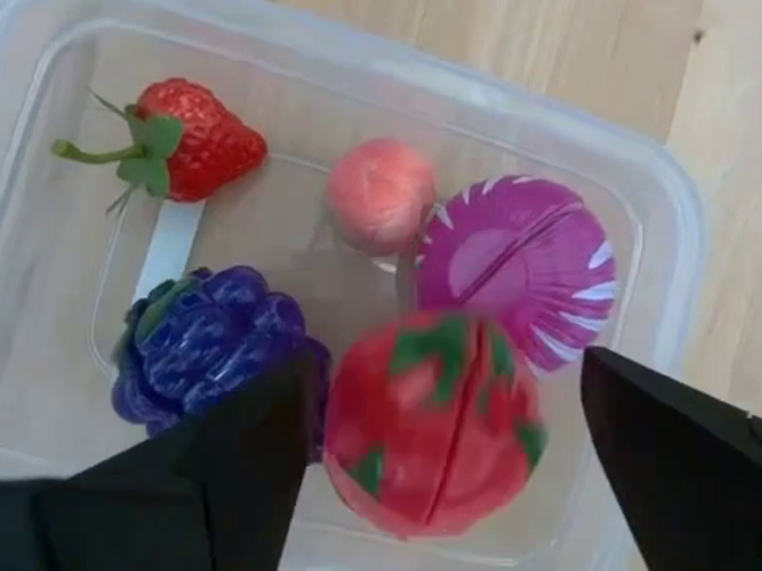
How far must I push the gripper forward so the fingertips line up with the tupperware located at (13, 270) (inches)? 2.0
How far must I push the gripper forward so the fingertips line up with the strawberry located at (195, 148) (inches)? 1.6
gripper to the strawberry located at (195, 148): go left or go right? left
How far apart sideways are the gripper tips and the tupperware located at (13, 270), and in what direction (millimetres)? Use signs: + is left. 124
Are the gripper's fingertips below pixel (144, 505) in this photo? no
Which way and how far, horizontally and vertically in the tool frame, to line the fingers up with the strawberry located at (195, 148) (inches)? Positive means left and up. 2.4, 1.6
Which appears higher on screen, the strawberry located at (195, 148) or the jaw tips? the strawberry located at (195, 148)
